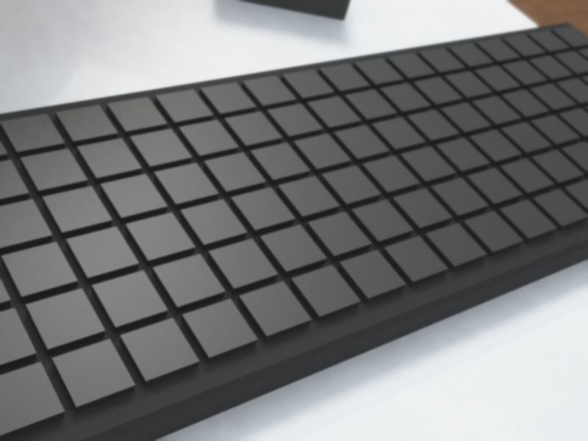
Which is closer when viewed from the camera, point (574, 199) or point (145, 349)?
point (145, 349)

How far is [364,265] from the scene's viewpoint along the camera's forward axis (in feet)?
0.859

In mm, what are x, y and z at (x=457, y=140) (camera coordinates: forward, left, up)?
(326, -66, 32)

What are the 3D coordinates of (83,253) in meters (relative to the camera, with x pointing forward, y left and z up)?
(0.237, 0.062, -0.010)

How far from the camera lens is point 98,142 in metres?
0.277

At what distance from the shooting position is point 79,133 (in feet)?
0.898

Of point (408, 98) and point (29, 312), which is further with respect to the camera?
point (408, 98)

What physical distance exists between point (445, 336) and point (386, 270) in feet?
0.105

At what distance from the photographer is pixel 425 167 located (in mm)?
308

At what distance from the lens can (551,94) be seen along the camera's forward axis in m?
0.372

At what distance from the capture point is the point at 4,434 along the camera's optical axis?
192 mm

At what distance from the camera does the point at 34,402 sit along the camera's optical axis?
0.654 ft

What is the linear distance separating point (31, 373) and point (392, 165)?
155 millimetres

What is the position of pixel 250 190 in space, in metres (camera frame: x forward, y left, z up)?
(0.278, 0.015, 0.010)

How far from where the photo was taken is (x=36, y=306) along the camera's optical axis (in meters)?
0.220

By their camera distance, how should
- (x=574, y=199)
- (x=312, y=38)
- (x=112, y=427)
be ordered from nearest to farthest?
1. (x=112, y=427)
2. (x=574, y=199)
3. (x=312, y=38)

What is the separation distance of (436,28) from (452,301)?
207 millimetres

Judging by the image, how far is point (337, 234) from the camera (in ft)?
0.883

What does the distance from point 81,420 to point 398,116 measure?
18.7 cm

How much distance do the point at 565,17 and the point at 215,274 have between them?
102.95 inches

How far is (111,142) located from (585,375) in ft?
0.588

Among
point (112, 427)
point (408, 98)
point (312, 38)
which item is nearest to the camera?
point (112, 427)

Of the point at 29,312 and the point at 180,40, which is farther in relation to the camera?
the point at 180,40
